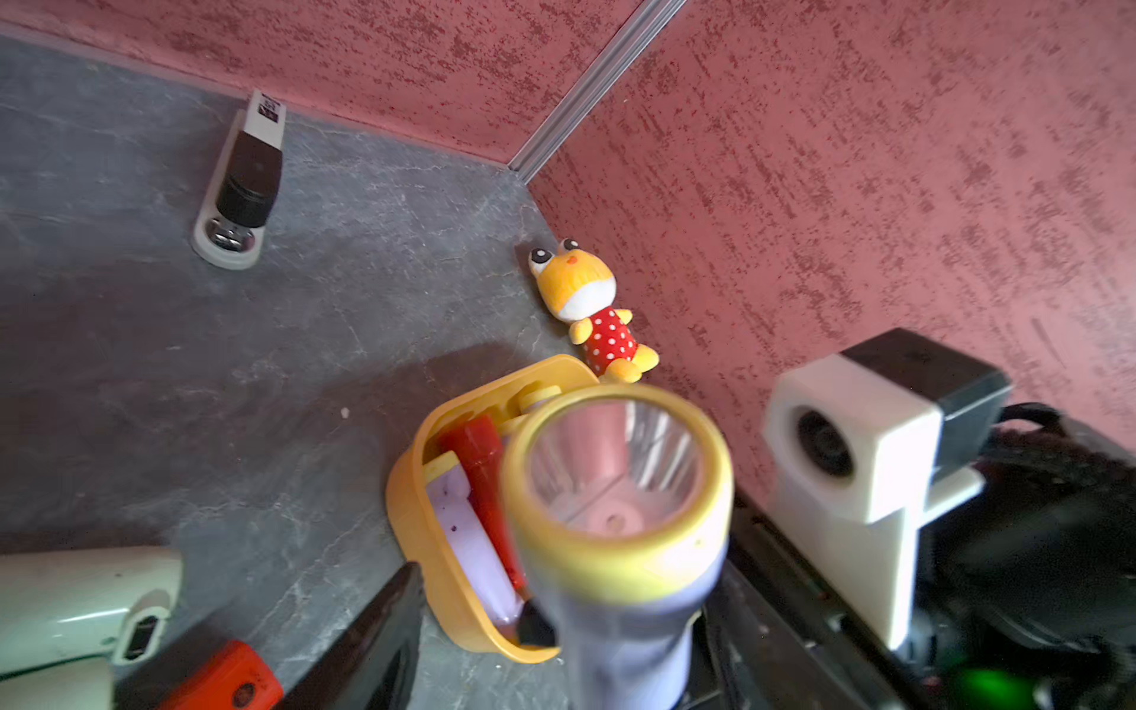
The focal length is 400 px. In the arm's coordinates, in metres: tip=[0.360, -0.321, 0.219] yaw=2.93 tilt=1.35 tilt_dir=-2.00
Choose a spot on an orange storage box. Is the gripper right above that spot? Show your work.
Orange storage box: at (451, 597)
Spot straight below the gripper: (564, 577)
Offset right in the picture ≈ 0.061 m (measured parallel to the ground, though from here the point appears left of the landing spot)
Offset up in the picture ≈ 0.040 m (measured parallel to the ground, though from here the point appears below the landing spot)
Picture right, in the arm's axes = (cos(yaw), sin(yaw)) = (cos(2.93), sin(2.93)) = (-0.978, 0.210)
Picture up, in the arm's axes = (-sin(yaw), cos(yaw)) = (-0.210, -0.978)
Move = offset right × picture right + offset up × picture up = 0.061 × (-0.978, 0.210) + 0.040 × (-0.210, -0.978) = (-0.068, -0.026) m
Target = tip + move = (0.360, -0.321) + (-0.068, -0.026) = (0.292, -0.347) m
Distance to move = √((-0.068)² + (-0.026)²) = 0.073 m
Lined up (within 0.02 m)? 0.073 ≥ 0.02, so no
